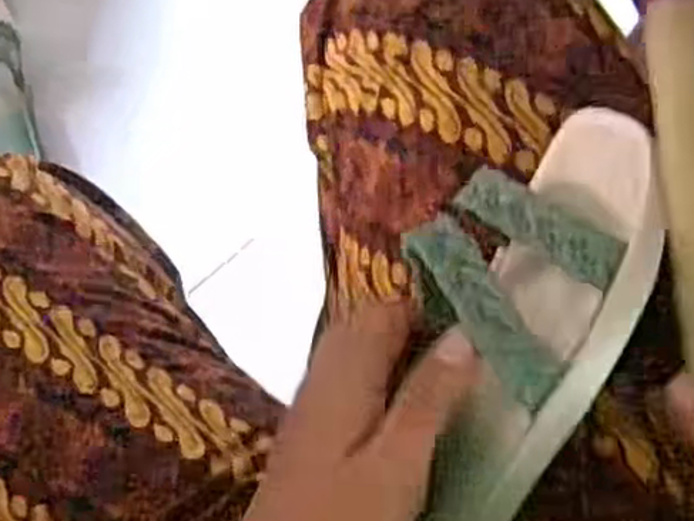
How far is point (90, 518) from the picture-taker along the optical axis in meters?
0.43

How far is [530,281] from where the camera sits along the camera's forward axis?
342 millimetres

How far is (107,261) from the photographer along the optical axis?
54.3 cm

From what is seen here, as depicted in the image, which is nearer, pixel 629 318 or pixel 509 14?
pixel 629 318

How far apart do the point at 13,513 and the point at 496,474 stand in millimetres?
239

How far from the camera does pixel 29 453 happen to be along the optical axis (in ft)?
1.50

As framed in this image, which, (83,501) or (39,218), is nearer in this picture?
(83,501)

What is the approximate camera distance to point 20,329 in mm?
490

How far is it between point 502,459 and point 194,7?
2.613ft

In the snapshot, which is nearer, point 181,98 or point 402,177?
point 402,177

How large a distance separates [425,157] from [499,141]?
0.04 metres

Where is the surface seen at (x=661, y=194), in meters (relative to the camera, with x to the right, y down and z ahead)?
(0.110, -0.023, 0.337)

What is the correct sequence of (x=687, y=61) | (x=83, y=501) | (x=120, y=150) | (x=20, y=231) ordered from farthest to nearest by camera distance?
(x=120, y=150) → (x=20, y=231) → (x=83, y=501) → (x=687, y=61)

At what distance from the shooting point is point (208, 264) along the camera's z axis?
40.86 inches

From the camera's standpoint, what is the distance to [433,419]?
1.123 ft

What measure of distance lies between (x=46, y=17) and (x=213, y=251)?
0.30m

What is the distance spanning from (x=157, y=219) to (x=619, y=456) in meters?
0.74

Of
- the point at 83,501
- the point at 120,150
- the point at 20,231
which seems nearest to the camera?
the point at 83,501

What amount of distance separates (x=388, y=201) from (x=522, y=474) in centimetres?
16.5

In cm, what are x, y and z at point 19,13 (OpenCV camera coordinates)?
(-34.1, -25.7, 100.6)

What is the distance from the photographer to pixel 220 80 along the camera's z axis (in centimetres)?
103.4

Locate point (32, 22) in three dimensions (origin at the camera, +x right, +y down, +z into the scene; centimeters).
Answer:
(-32.8, -24.8, 100.5)

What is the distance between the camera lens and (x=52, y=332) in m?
0.49
